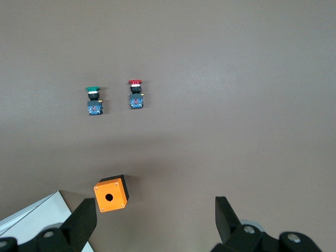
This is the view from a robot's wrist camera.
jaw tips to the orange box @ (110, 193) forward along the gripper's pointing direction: 386 mm
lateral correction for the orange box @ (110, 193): left
